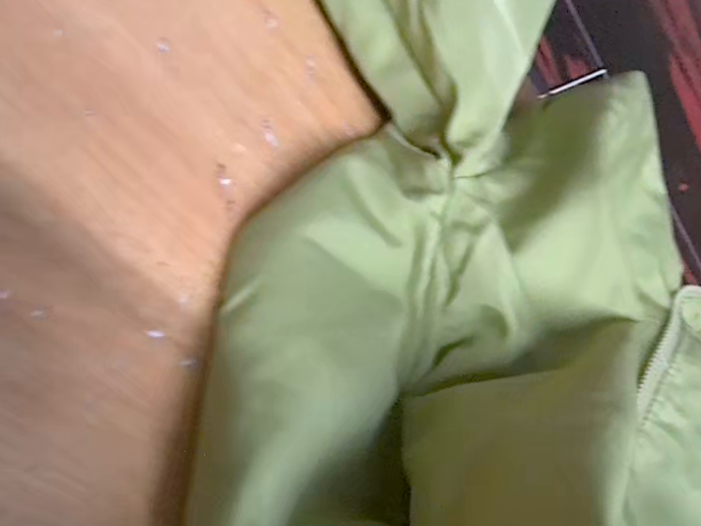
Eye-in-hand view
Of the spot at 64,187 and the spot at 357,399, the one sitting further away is the spot at 357,399.
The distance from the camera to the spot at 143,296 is 0.189 m.
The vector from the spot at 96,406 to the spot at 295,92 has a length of 0.143 m.
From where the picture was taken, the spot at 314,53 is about 0.284 m away.
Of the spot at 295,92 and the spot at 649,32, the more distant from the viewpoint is the spot at 649,32.
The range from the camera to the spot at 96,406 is 0.170 m.
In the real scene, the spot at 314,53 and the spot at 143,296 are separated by 0.138 m, point to point.
